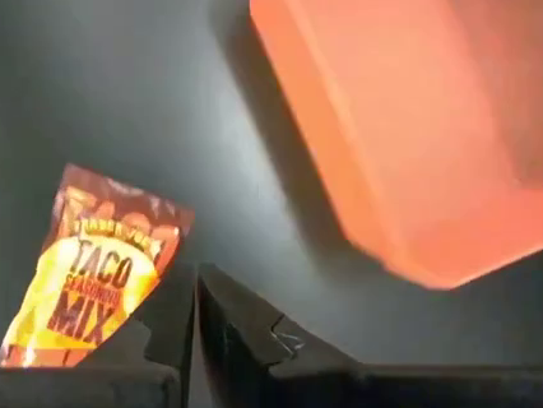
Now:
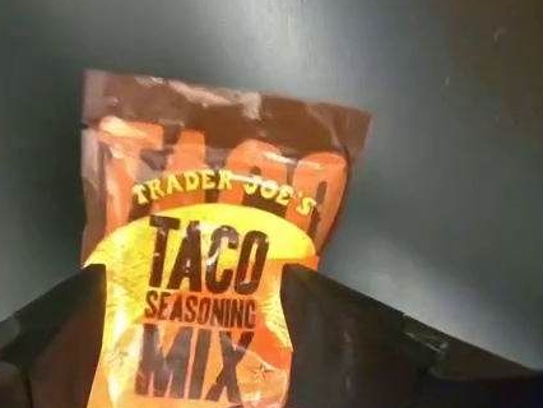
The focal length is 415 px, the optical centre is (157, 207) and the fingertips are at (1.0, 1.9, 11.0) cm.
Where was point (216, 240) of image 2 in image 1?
[108, 257]
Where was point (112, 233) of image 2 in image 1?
[59, 240]
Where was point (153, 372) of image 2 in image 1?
[59, 318]
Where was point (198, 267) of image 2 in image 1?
[95, 267]
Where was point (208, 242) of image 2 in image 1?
[103, 257]
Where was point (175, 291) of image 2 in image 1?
[81, 276]
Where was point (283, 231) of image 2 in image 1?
[141, 260]
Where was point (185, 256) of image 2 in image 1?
[91, 261]
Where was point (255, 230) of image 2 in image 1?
[128, 256]
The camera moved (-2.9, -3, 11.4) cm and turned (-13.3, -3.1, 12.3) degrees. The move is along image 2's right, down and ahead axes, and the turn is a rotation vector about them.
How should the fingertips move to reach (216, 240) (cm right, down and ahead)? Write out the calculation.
In image 1: (108, 257)
Lens distortion: small
Corrected for the turn = (108, 257) rotated by (13.3, 3.1, -12.3) degrees = (132, 168)
Shift in x = 132 - 216 = -84 px
Pixels from centre = 132 - 157 = -25 px
Depth = (focal length · move right - pixels from centre · move ahead) / shift = (415 · (-2.9) - (-25) · 11.4) / (-84) = (-1203.5 - (-285)) / (-84) = -918.5 / (-84) = 10.9 cm
Right of the camera = (x - centre x) · depth / focal length = (216 - 157) · 10.9 / 415 = 1.5 cm
Down from the camera = (y - centre y) · depth / focal length = (240 - 207) · 10.9 / 415 = 0.9 cm
Offset = (right, down, depth) - fingertips = (1.5, 0.9, 10.9) - (1.0, 1.9, 11.0) = (0.5, -1.0, -0.1) cm
Between the fingers? yes
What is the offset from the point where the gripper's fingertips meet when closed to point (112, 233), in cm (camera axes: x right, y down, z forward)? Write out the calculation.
In image 1: (59, 240)
Lens distortion: small
Corrected for the turn = (59, 240) rotated by (13.3, 3.1, -12.3) degrees = (81, 162)
Shift in y = 162 - 233 = -71 px
Pixels from centre = 162 - 207 = -45 px
Depth = (focal length · move down - pixels from centre · move ahead) / shift = (415 · (-3) - (-45) · 11.4) / (-71) = (-1245 - (-513)) / (-71) = -732 / (-71) = 10.3 cm
Right of the camera = (x - centre x) · depth / focal length = (112 - 157) · 10.3 / 415 = -1.1 cm
Down from the camera = (y - centre y) · depth / focal length = (233 - 207) · 10.3 / 415 = 0.6 cm
Offset = (right, down, depth) - fingertips = (-1.1, 0.6, 10.3) - (1.0, 1.9, 11.0) = (-2.1, -1.3, -0.7) cm
Between the fingers? maybe
